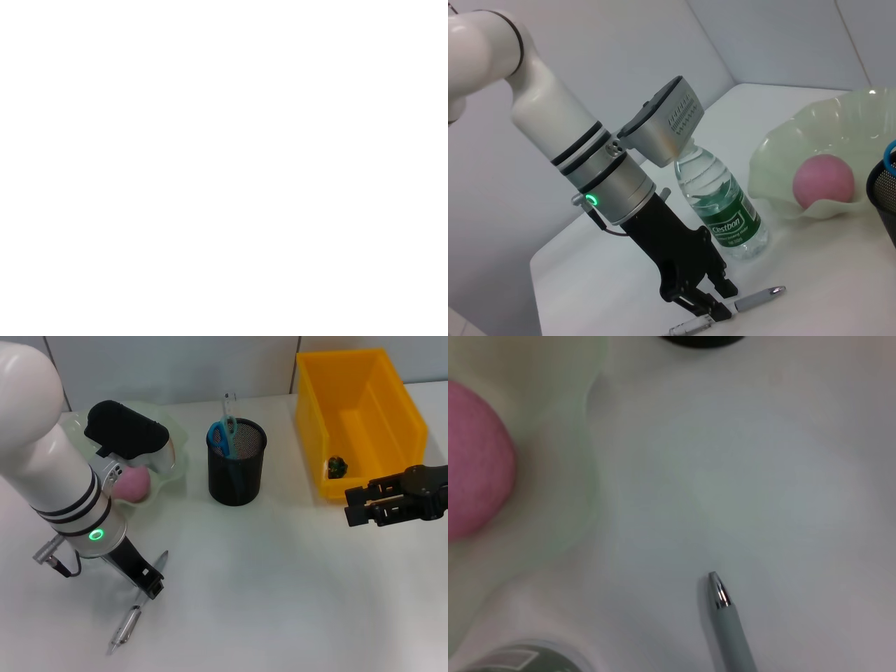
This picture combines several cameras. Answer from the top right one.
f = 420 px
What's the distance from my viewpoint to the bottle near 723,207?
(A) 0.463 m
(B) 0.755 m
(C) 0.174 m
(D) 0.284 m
A
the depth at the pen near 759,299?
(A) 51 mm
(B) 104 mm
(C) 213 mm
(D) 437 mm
D
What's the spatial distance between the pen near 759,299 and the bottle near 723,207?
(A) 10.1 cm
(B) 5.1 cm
A
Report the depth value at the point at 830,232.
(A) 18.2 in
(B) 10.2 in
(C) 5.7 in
A
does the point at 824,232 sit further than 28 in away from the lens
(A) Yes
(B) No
B
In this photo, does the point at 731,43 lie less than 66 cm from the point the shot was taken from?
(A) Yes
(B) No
B
